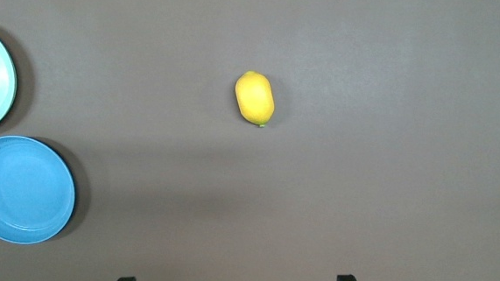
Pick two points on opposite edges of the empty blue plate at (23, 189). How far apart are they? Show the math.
Real span ≈ 19.8 cm
Opposite edges: (27, 137), (27, 243)
Span in the image = 243 - 137 = 106 px
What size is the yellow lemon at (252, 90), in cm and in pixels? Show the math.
Real span ≈ 9.1 cm
Opposite edges: (249, 71), (260, 126)
Span in the image = √((260 - 249)² + (126 - 71)²) = 56 px
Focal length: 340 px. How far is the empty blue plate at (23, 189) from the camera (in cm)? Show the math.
Distance = focal length · real span / span in the image = 340 · 19.8 / 106 = 63.5 cm
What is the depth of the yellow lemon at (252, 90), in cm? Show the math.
Distance = focal length · real span / span in the image = 340 · 9.1 / 56 = 55.2 cm
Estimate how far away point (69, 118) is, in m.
0.61
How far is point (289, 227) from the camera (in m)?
0.63
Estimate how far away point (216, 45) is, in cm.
58.2
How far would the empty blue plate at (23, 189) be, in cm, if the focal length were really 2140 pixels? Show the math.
Distance = focal length · real span / span in the image = 2140 · 19.8 / 106 = 399.7 cm
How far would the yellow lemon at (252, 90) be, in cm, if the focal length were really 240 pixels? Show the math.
Distance = focal length · real span / span in the image = 240 · 9.1 / 56 = 39.0 cm
